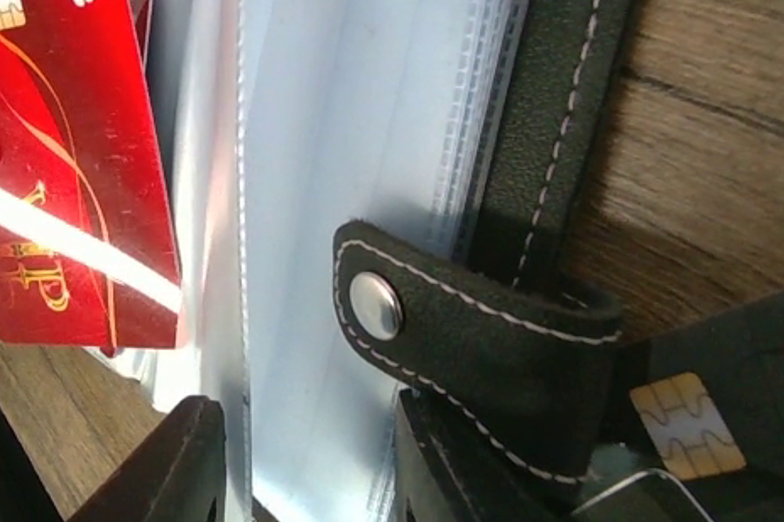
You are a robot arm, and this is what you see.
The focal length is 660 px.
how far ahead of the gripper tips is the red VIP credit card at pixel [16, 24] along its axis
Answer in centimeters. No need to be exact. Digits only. 6
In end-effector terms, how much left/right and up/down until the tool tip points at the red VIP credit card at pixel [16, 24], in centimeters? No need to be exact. left by 6, then up by 5
